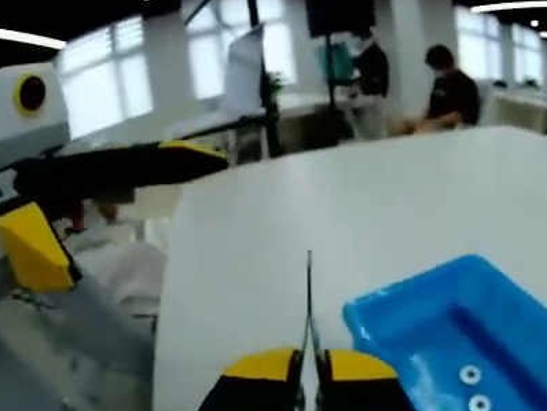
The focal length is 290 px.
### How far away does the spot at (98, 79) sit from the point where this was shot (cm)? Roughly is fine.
~318 centimeters

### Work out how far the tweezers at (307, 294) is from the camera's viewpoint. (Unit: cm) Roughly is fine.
~27 centimeters

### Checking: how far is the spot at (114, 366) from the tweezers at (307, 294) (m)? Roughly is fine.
~0.19 meters

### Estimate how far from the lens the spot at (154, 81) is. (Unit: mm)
~3406 millimeters

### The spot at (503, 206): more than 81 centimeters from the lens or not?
nope

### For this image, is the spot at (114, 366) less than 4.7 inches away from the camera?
nope

